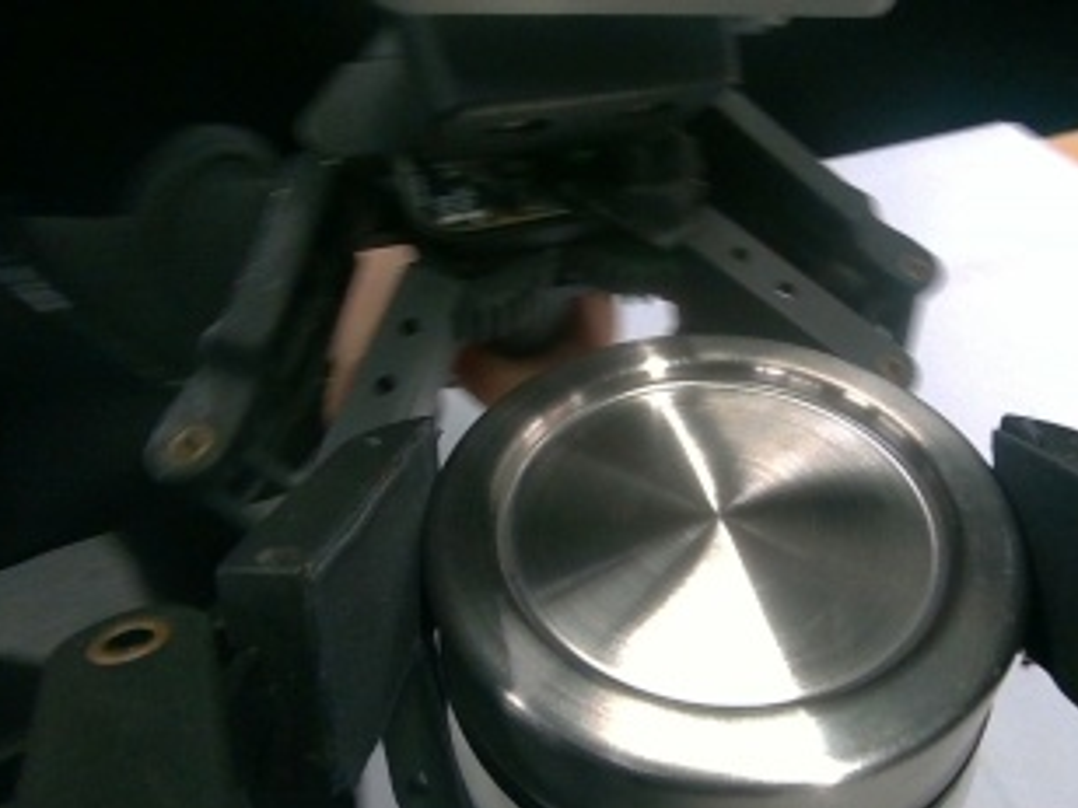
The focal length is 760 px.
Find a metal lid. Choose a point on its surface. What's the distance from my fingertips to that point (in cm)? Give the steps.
Where the fingertips would meet: at (706, 463), depth ≈ 11.2 cm
Metal lid: at (722, 571), depth ≈ 8.0 cm
Forward = object depth - fingertip depth = 8.0 - 11.2 = -3.2 cm
Right of the fingertips ≈ -0.1 cm
Down from the fingertips ≈ 0.9 cm
Straight-line distance = sqrt(forward^2 + right^2 + down^2) = sqrt((-3.2)^2 + (-0.1)^2 + 0.9^2) = 3.3 cm
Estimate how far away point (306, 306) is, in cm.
11.6
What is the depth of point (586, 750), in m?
0.07
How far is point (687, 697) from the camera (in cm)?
7.0
